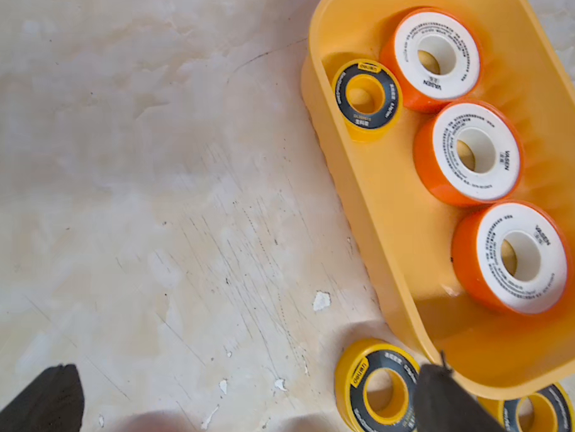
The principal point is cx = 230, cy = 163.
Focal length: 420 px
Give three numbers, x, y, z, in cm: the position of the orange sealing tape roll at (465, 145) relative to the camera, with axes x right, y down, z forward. (17.2, -0.6, 31.8)
